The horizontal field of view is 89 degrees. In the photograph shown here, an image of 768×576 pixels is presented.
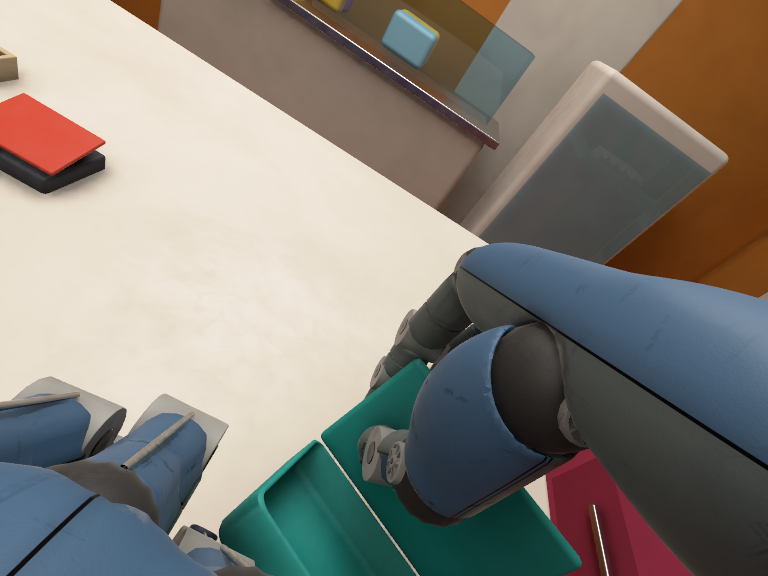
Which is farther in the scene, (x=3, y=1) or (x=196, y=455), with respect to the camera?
(x=3, y=1)

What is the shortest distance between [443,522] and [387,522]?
13.4 centimetres

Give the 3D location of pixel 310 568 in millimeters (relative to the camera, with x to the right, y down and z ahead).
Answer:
(-41, 157, 219)

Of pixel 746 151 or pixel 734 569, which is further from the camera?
pixel 746 151

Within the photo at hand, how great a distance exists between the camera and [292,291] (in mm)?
588

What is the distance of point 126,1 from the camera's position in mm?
2747

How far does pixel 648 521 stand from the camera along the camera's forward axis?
3.13 inches

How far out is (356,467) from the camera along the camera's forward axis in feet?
0.886

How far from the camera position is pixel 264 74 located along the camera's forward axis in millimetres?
2249

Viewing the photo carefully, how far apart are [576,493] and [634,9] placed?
2527 millimetres

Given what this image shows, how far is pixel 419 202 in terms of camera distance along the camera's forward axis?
39.91 inches

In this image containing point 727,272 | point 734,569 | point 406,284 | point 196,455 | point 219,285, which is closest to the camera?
point 734,569

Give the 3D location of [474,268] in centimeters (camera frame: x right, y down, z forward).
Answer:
(4.0, -0.9, 17.2)

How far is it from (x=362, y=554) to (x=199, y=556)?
183mm

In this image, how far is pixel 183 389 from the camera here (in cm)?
41.7

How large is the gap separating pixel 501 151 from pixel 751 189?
1.632m

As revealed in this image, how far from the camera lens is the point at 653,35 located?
87.97 inches

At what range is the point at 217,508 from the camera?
36.3 cm

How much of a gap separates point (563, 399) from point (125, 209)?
607mm

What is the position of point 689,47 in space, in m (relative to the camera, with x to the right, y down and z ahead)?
(1.745, -1.374, 2.230)

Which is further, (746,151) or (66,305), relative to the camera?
(746,151)

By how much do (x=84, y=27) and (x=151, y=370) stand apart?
793 mm

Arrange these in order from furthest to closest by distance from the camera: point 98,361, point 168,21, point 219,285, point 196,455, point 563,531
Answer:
point 168,21 > point 563,531 > point 219,285 > point 98,361 > point 196,455
